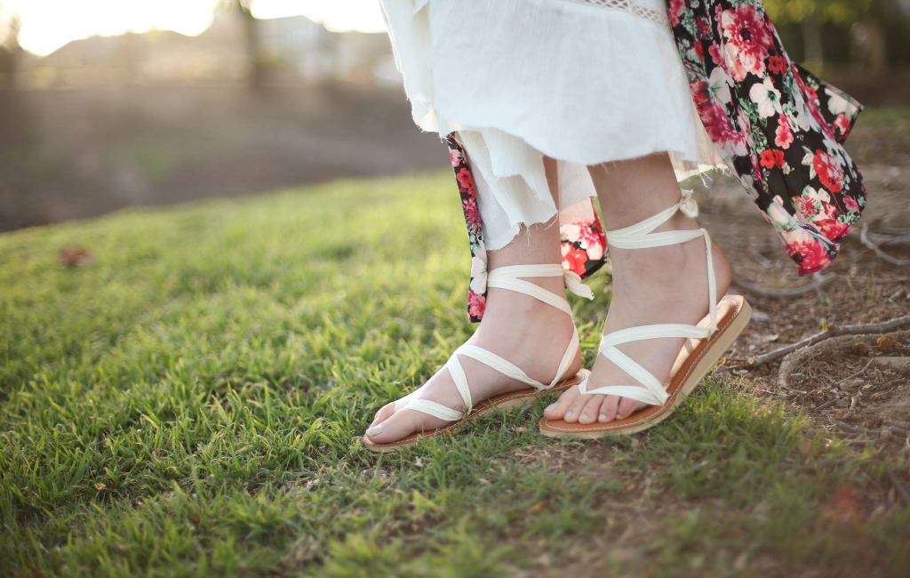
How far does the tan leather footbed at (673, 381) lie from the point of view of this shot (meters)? Seen from the camera, the tan leather footbed at (673, 381) lies at a depth of 0.62 meters.
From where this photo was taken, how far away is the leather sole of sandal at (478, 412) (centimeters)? From the viewpoint of this photo, the leather sole of sandal at (478, 412) is 68 centimeters away.
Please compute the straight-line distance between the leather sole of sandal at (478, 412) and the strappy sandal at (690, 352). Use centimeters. The 3D distance between the leather sole of sandal at (478, 412) and the strappy sandal at (690, 352) comes to 22 centimeters.
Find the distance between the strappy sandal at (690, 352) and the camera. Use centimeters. Along the camera's viewing axis, the strappy sandal at (690, 352) is 64 centimeters out.
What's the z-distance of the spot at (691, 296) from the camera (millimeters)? The z-distance from the camera to the spot at (691, 296) is 629 millimeters.
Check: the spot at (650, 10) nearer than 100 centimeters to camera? yes
